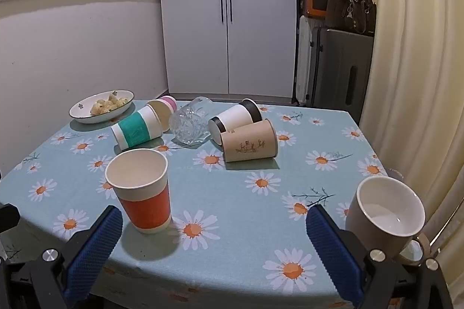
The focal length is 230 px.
When the beige mug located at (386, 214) is dragged toward the photo's centre, which side of it leads, left or right?
[A] left
[B] right
-> A
Which side border of the image, right or left, has less space between it and the orange-and-white paper cup located at (137, 173)?
[A] right
[B] left
-> B
Which has less clearance from the photo's top edge, the beige mug or the black-rimmed white cup located at (245, 112)?
[A] the black-rimmed white cup
[B] the beige mug
-> A
If this photo were rotated 180 degrees, would the brown paper cup located at (255, 141) end up to the right or left of the beige mug?
[A] right
[B] left
-> A
Scanning the picture left to right like English text, which would you reach first, the brown paper cup located at (255, 141) or the orange-and-white paper cup located at (137, 173)?
[A] the brown paper cup
[B] the orange-and-white paper cup
-> B
If the beige mug and the brown paper cup located at (255, 141) were towed in a line straight toward the camera, would the brown paper cup located at (255, 141) be in front?
[A] no
[B] yes
-> A
